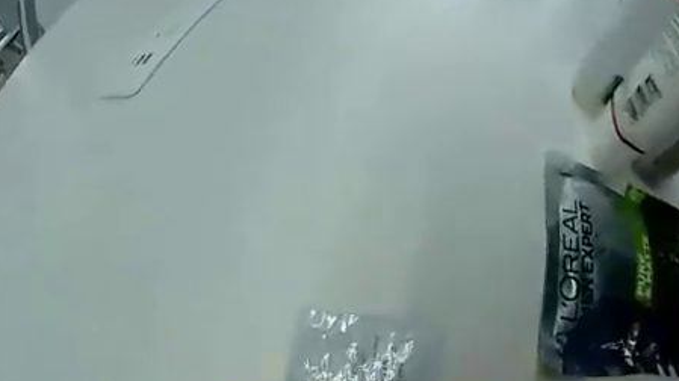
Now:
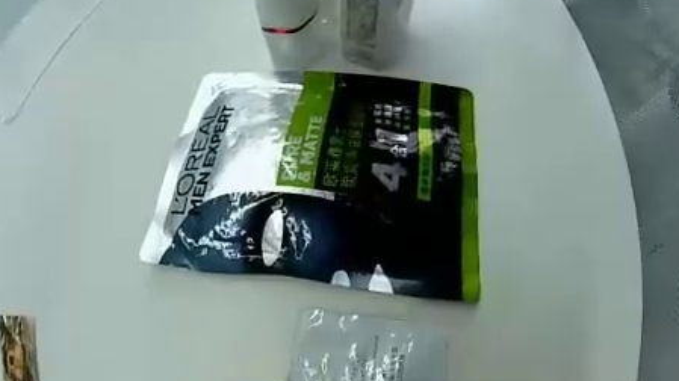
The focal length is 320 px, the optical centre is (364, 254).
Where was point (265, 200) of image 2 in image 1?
[626, 311]
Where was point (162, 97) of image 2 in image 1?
[490, 156]
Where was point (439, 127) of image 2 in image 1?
out of view
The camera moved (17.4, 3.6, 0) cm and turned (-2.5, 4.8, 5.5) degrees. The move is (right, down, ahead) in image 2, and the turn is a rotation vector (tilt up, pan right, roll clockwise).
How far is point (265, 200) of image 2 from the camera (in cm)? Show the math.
Match in image 1: (626, 311)
Lens distortion: too large to triangulate
Estimated depth ≈ 13.7 cm
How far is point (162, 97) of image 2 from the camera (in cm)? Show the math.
Match in image 1: (490, 156)
Lens distortion: too large to triangulate
Estimated depth ≈ 15.4 cm
